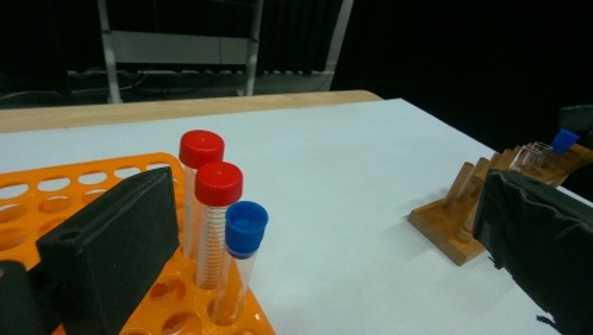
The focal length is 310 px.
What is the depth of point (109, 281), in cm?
6.1
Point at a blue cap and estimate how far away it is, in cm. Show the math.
Location: (245, 212)
Opposite edges: (246, 201), (246, 257)
Size in the image = 257 - 201 = 56 px
Physical size ≈ 2.2 cm
Depth = focal length × physical size / size in the image = 310 × 2.2 / 56 = 12.2 cm
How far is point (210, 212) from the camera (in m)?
0.136
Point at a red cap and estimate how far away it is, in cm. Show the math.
Location: (203, 143)
Opposite edges: (181, 149), (223, 149)
Size in the image = 223 - 181 = 42 px
Physical size ≈ 1.9 cm
Depth = focal length × physical size / size in the image = 310 × 1.9 / 42 = 14.0 cm
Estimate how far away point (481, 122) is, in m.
0.984
